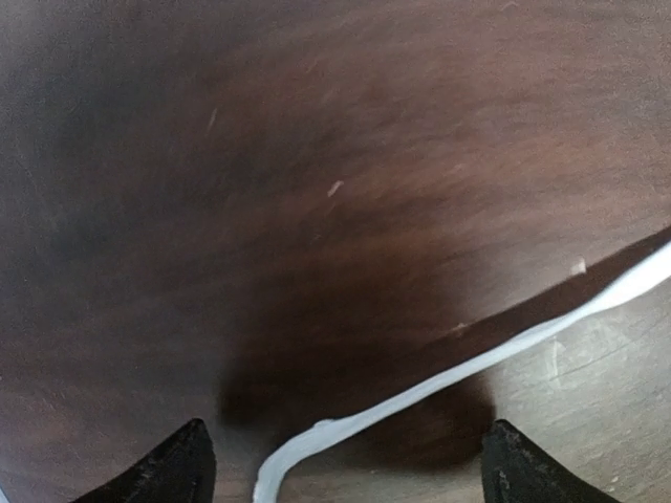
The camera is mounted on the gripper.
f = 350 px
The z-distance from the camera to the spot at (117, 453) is 108 mm.
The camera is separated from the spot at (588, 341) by 87 mm.
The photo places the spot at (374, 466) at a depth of 98 mm.
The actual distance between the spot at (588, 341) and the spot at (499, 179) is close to 56 mm.
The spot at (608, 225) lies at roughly 82 mm from the camera.
